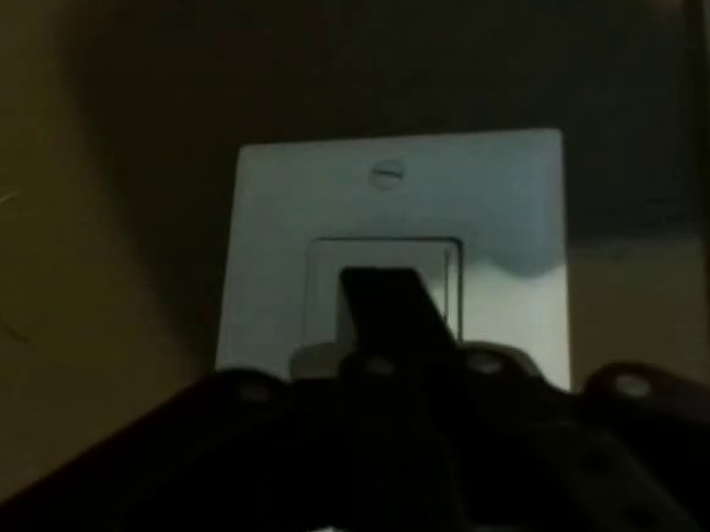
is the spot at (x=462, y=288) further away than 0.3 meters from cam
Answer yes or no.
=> no
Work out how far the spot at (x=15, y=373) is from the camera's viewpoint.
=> It's about 20.8 centimeters away.
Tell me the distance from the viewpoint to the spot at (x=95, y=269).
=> Roughly 21.2 centimeters.
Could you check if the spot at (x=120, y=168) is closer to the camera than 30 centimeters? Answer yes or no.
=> yes
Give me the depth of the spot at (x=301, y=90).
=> It's 21.6 centimeters away.
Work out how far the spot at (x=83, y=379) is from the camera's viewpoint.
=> Depth: 20.4 centimeters.
